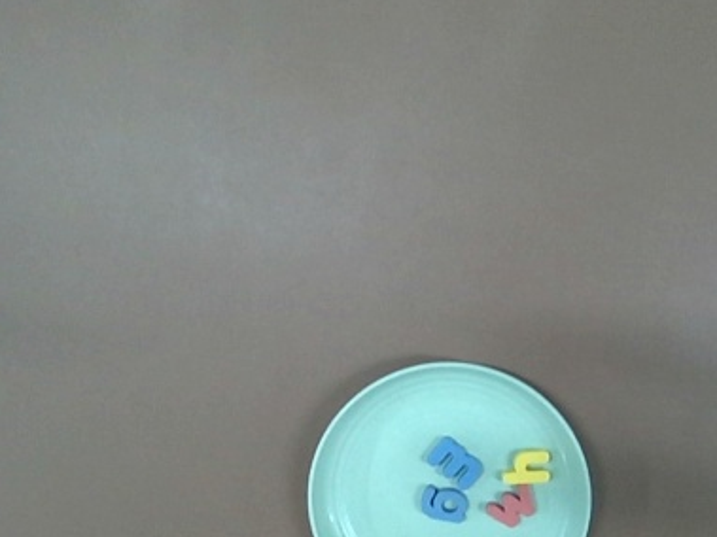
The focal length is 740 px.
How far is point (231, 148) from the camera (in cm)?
51.3
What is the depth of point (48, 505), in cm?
55.2
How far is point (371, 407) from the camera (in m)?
0.526
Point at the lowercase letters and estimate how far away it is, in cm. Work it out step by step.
Location: (515, 505)
Edges: (494, 519), (532, 494)
Size in the image = sqrt((532 - 494)^2 + (519 - 494)^2) = 45 px
Actual size ≈ 3.3 cm
Distance from the camera = focal length * actual size / size in the image = 740 * 3.3 / 45 = 54.3 cm
